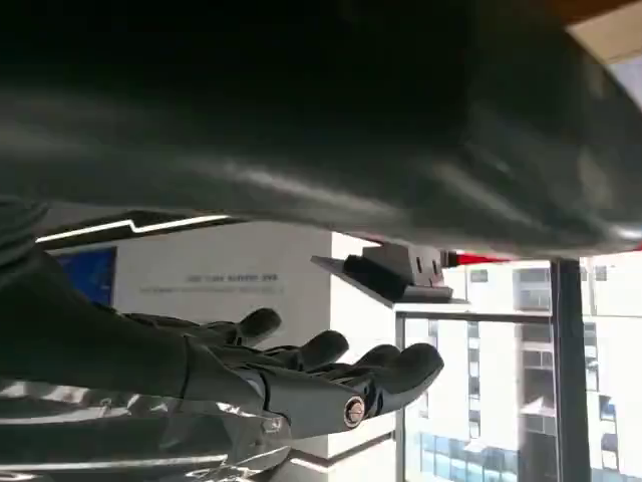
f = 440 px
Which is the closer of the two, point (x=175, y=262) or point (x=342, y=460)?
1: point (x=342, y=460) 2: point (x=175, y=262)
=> 1: point (x=342, y=460)
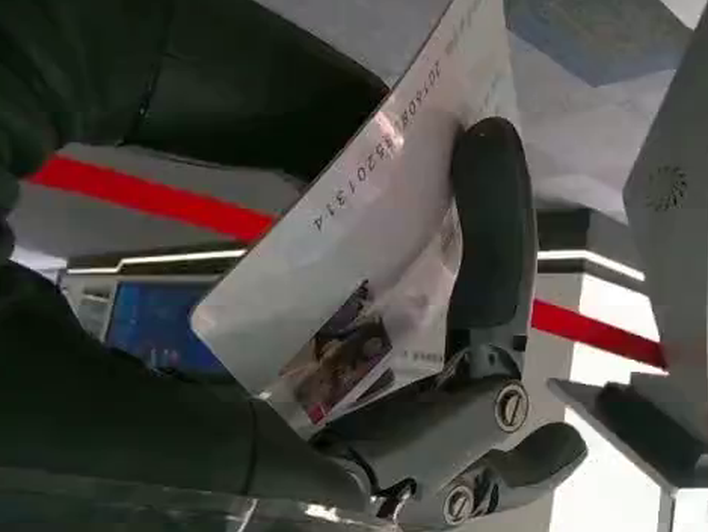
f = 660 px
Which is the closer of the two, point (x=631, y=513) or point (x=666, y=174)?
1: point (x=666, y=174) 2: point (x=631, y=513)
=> 1: point (x=666, y=174)
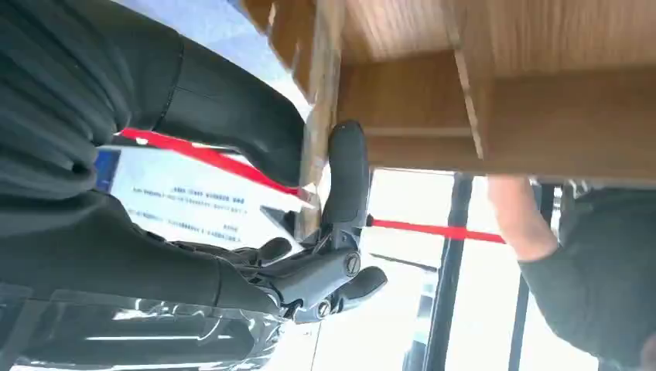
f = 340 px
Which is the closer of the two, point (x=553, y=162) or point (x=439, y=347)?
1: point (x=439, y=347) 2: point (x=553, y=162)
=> 2: point (x=553, y=162)
